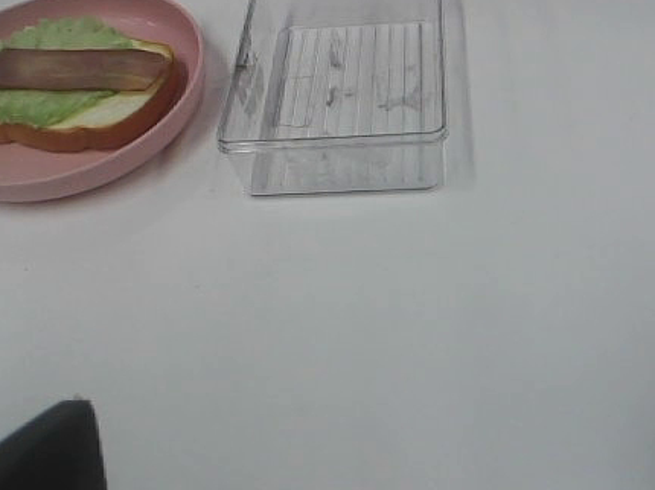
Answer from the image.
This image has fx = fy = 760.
how far left or right do the fingers have to go to be in line with the strip at pixel (x=134, y=69)
15.2cm to the left
Estimate how far the bread slice at pixel (x=121, y=117) sits to the left or right of the gripper tips.
15.5cm to the left
How far does the strip at pixel (x=134, y=69) lie from the point of view of this shot?
About 50.9cm
